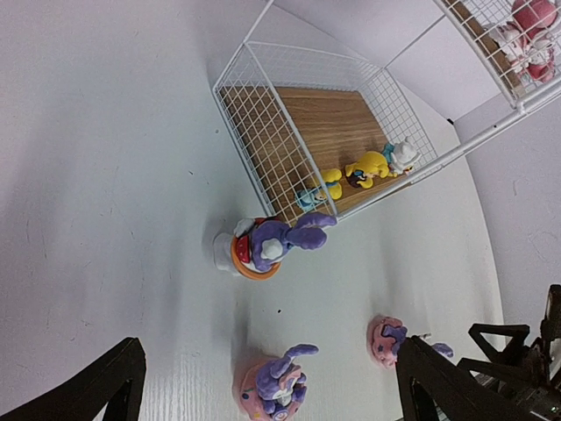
Q: Distance between end-effector fingertips and the toy located at [361, 173]? Use inches. Just the number.
A: 12
Q: lateral offset of the figurine located at [401, 155] from the end effector's fingertips. Use inches.
A: right 7
Q: remaining end effector advance to the figurine located at [401, 155]? Use inches. Just the number.
A: 12
